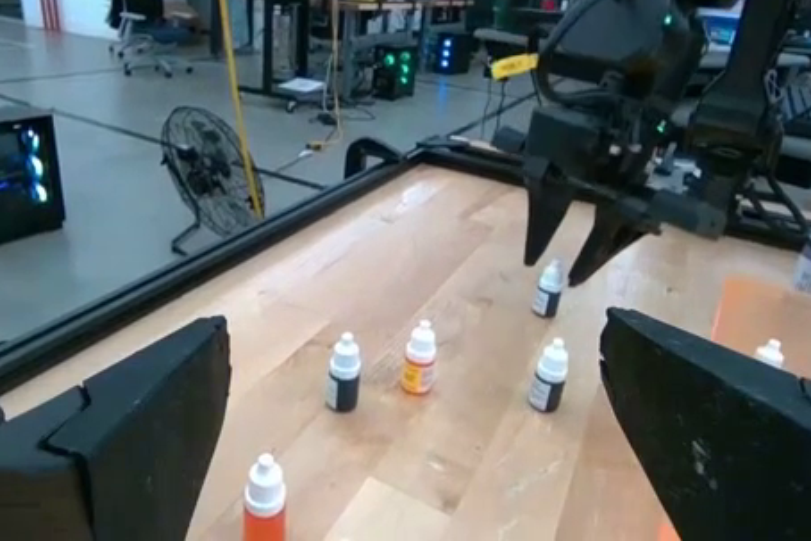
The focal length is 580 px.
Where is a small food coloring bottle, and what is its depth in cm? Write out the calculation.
Pixel: (418, 372)
Edges: (418, 325), (418, 393)
Span in the image = 393 − 325 = 68 px
Actual span ≈ 4.4 cm
Depth = focal length × actual span / span in the image = 580 × 4.4 / 68 = 37.5 cm
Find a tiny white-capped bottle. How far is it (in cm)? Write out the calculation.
Pixel: (545, 306)
Edges: (543, 314), (557, 259)
Span in the image = √((557 − 543)² + (314 − 259)²) = 57 px
Actual span ≈ 4.6 cm
Depth = focal length × actual span / span in the image = 580 × 4.6 / 57 = 46.8 cm
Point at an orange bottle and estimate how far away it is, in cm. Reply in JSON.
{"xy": [265, 497], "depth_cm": 25.3}
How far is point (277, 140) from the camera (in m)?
3.312
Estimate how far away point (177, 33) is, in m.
4.817
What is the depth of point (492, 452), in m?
0.333
